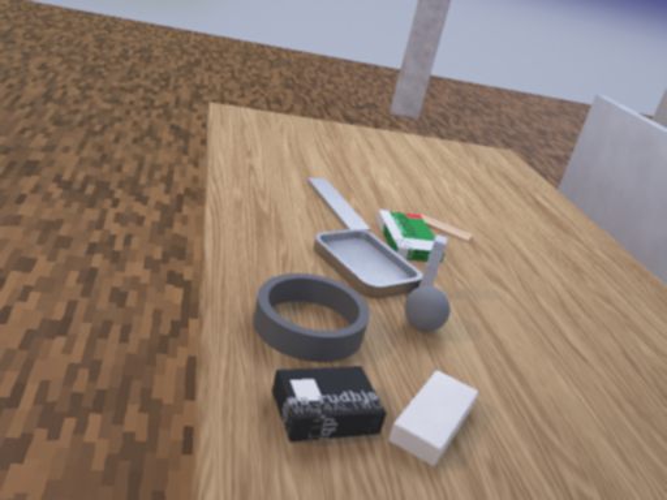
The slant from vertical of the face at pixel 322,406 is 90 deg.
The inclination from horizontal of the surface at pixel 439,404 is 0 deg.
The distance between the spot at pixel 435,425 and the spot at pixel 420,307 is 12.9 cm.
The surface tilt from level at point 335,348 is 90 deg.
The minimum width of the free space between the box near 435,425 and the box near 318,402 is 0.7 cm.
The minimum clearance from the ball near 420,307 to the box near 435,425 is 6.1 cm.
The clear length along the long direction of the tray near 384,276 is 9.7 cm.
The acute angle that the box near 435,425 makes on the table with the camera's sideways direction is 59 deg.
